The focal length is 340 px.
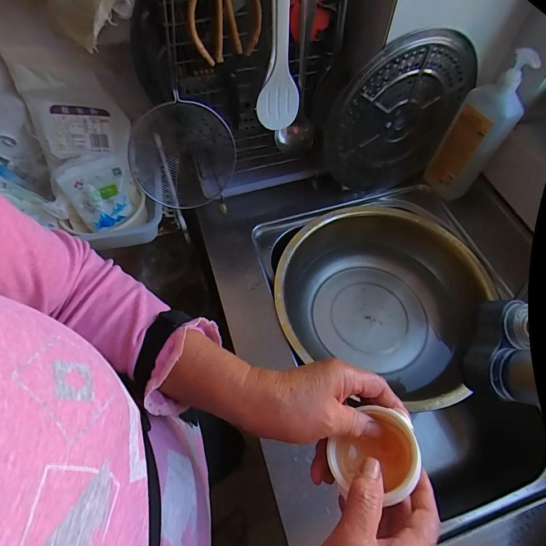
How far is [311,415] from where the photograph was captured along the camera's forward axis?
9.92 inches

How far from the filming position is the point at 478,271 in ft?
2.148

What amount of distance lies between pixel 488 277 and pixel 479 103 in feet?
1.011

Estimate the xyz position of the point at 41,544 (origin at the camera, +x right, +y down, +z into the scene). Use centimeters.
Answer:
(-9.8, 11.5, 14.4)

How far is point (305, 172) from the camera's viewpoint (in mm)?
685

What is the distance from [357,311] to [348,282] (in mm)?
67

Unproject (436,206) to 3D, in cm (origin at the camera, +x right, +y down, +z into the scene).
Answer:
(33.8, -13.8, 70.5)

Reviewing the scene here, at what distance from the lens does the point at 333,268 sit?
73.6cm

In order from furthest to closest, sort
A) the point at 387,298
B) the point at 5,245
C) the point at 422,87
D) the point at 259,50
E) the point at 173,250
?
1. the point at 173,250
2. the point at 387,298
3. the point at 422,87
4. the point at 259,50
5. the point at 5,245

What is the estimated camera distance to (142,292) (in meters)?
0.314

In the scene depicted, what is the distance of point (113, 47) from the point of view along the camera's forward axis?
51.3cm

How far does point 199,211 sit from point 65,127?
273 millimetres

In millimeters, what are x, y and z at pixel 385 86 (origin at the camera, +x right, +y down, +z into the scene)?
(185, -306, 561)

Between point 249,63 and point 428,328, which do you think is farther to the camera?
point 428,328

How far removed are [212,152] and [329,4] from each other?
0.317 metres

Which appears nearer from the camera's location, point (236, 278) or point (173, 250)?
point (236, 278)

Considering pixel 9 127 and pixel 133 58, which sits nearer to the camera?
pixel 133 58

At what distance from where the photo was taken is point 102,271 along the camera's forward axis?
1.019 ft

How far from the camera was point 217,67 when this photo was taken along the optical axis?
48.6cm

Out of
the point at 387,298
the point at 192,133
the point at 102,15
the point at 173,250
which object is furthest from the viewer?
the point at 173,250

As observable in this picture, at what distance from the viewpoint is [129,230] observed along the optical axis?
0.621 meters

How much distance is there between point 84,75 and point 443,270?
2.431ft

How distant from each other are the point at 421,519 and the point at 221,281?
0.449 m
